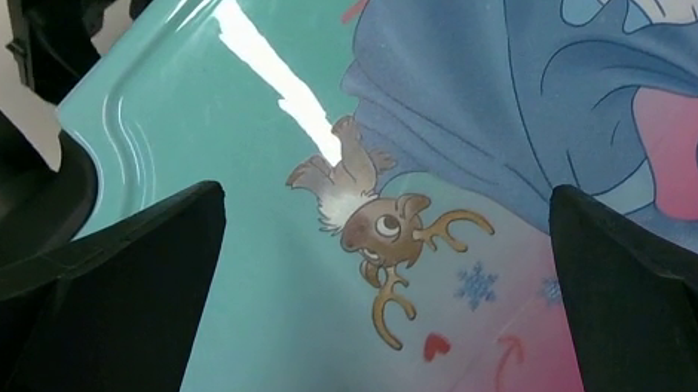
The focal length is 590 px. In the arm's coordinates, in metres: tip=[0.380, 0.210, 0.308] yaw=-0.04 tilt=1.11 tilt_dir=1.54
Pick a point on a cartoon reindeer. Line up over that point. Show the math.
Cartoon reindeer: at (394, 229)
Spot straight below the gripper: (391, 213)
Gap right in the image: about 0.001 m
Gap up in the image: about -0.006 m
Image right, in the arm's axes = (cos(yaw), sin(yaw)) = (cos(-0.04), sin(-0.04)) = (0.999, -0.040)
Image up, in the arm's axes = (-sin(yaw), cos(yaw)) = (0.040, 0.999)
Move = gap right * image right + gap up * image up = 0.001 * (0.999, -0.040) + (-0.006) * (0.040, 0.999) = (0.001, -0.006) m
New position = tip + move = (0.380, 0.210) + (0.001, -0.006) = (0.381, 0.204) m
Distance to move = sqrt(0.001^2 + (-0.006)^2) = 0.006 m
Lined up before moving (within 0.02 m)? 0.006 < 0.02, so yes
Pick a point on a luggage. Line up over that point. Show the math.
Luggage: at (542, 66)
Spot straight below the gripper: (391, 213)
Gap right in the image: about 0.053 m
Gap up in the image: about 0.052 m
Image right, in the arm's axes = (cos(yaw), sin(yaw)) = (cos(-0.04), sin(-0.04)) = (0.999, -0.040)
Image up, in the arm's axes = (-sin(yaw), cos(yaw)) = (0.040, 0.999)
Move = gap right * image right + gap up * image up = 0.053 * (0.999, -0.040) + 0.052 * (0.040, 0.999) = (0.055, 0.050) m
New position = tip + move = (0.380, 0.210) + (0.055, 0.050) = (0.435, 0.260) m
Distance to move = sqrt(0.055^2 + 0.050^2) = 0.074 m
Lined up before moving (within 0.02 m)? 0.074 >= 0.02, so no
